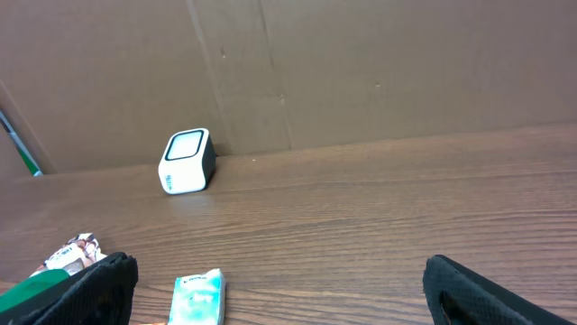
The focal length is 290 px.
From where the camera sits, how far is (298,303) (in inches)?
11.58

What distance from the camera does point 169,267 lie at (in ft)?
1.25

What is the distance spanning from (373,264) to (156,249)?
11.97 inches

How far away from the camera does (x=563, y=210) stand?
0.33 meters

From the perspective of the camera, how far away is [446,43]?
0.49m

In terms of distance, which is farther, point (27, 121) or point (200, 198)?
point (27, 121)

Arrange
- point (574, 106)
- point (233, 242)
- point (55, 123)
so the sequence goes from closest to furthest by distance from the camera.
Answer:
point (233, 242)
point (574, 106)
point (55, 123)

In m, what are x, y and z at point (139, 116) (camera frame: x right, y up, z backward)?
(-0.360, 0.111, -0.714)

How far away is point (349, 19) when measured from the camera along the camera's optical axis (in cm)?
50.8

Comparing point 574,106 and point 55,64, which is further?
point 55,64

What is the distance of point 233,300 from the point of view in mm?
314

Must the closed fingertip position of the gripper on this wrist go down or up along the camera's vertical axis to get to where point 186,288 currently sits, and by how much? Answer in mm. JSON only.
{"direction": "down", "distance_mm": 97}

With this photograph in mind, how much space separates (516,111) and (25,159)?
127.9 centimetres

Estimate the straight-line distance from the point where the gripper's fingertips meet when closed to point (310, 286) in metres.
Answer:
0.24

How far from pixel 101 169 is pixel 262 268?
0.70 m

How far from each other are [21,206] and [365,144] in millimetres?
800

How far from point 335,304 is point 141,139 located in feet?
2.15

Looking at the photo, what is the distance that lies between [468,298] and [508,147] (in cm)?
51.6

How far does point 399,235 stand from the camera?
350 mm

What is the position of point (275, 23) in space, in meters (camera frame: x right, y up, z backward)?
(-0.019, 0.255, -0.538)

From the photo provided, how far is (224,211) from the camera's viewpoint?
0.48 metres

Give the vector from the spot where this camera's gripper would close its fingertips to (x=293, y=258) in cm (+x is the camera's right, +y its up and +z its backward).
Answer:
(0.9, -8.2, -25.6)

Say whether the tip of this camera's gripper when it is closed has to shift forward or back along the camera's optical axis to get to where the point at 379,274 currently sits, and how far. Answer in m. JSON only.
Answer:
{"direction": "forward", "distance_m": 0.210}

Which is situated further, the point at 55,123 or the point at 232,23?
the point at 55,123

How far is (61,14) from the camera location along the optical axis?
2.081 feet

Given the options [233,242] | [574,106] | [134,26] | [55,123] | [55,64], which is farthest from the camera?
[55,123]

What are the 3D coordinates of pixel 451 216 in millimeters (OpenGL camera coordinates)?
(205, -68, -361)
